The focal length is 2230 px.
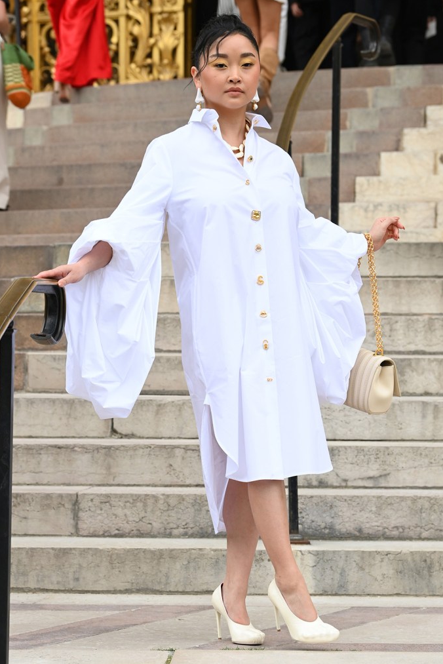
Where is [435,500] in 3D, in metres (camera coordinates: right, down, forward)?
(0.82, 0.65, 8.59)

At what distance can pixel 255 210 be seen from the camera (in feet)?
21.8

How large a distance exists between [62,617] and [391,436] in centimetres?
246

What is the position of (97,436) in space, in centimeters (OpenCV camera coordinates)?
(-55, 46, 985)

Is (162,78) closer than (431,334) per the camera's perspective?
No

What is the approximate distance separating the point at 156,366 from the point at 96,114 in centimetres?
706

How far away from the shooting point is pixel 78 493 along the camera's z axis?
886 cm

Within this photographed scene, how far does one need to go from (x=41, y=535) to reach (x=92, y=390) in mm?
2282

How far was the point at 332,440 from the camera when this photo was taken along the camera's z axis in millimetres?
9560

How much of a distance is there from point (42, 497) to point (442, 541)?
159 centimetres

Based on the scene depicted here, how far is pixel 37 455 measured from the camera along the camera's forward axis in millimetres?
9440

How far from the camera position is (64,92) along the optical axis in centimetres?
1800

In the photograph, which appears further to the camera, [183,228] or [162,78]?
[162,78]

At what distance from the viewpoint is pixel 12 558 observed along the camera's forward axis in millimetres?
8391

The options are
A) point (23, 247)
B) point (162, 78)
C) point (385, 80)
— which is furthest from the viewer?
point (162, 78)

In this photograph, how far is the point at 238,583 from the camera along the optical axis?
6.87 meters

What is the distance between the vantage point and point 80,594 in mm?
8249

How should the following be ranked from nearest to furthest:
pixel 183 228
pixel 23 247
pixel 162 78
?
pixel 183 228 → pixel 23 247 → pixel 162 78

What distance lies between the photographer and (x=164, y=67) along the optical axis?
1960cm

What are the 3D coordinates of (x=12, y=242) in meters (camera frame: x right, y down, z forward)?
(-1.24, -0.53, 13.26)

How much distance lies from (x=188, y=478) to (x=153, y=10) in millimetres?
11200

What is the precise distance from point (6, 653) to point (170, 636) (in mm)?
1291
